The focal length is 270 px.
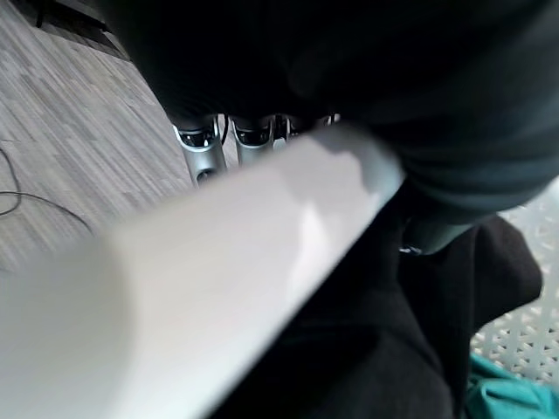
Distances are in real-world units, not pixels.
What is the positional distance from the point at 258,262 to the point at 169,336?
0.075 feet

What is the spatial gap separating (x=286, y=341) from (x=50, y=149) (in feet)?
3.665

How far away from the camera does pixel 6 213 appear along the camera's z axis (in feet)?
2.234

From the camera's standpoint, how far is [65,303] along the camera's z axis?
0.162ft

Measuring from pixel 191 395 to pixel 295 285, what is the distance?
29mm

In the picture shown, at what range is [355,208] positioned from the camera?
69 mm

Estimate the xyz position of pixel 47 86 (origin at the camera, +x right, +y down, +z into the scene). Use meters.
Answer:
(-0.879, -0.509, 1.004)

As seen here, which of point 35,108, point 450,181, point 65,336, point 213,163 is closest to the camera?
point 65,336

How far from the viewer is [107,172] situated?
3.098 ft

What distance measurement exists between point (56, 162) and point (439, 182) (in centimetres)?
109.1

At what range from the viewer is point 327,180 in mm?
68

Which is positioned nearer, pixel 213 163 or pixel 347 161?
pixel 347 161

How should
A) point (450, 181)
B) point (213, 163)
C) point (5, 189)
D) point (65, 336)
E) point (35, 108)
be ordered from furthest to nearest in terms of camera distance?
1. point (35, 108)
2. point (5, 189)
3. point (213, 163)
4. point (450, 181)
5. point (65, 336)

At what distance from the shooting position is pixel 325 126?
0.244 feet

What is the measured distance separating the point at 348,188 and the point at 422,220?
3.2cm

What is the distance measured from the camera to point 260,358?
0.062m

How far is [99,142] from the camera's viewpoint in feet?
3.277

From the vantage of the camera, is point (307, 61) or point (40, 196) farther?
point (40, 196)

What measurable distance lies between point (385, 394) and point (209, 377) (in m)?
0.039

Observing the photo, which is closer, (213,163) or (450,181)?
(450,181)

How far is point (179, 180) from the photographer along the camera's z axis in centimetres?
116.5

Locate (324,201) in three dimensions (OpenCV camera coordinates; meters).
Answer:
(0.009, -0.006, 0.067)

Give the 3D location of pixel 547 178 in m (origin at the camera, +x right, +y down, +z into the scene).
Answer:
(0.072, -0.013, 0.075)
